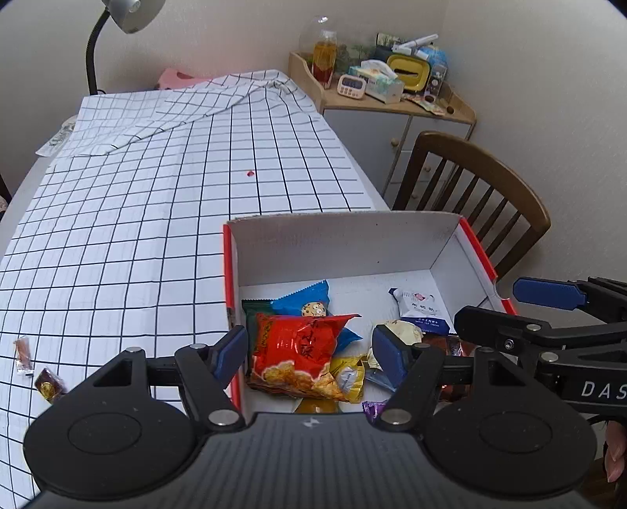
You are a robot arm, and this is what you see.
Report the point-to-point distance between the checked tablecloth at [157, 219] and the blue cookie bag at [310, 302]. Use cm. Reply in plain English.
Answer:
The 3D distance between the checked tablecloth at [157, 219] and the blue cookie bag at [310, 302] comes to 27.2cm.
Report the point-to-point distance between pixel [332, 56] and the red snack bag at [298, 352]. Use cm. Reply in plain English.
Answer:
The 3D distance between pixel [332, 56] and the red snack bag at [298, 352] comes to 80.5cm.
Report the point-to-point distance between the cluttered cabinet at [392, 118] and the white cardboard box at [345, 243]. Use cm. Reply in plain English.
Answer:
The 3D distance between the cluttered cabinet at [392, 118] and the white cardboard box at [345, 243] comes to 62.6cm.
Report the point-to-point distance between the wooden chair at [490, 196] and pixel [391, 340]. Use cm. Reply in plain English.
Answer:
The 3D distance between the wooden chair at [490, 196] and pixel [391, 340] comes to 80.5cm.
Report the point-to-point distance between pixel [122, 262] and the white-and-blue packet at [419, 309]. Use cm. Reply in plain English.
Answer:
The 3D distance between pixel [122, 262] and the white-and-blue packet at [419, 309] comes to 39.0cm.
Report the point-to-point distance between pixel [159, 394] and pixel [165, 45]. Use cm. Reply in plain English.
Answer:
The 3D distance between pixel [159, 394] and pixel [165, 45] comes to 96.3cm.
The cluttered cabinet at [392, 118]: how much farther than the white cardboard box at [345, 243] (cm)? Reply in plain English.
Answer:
The extra depth of the cluttered cabinet at [392, 118] over the white cardboard box at [345, 243] is 43.8cm.
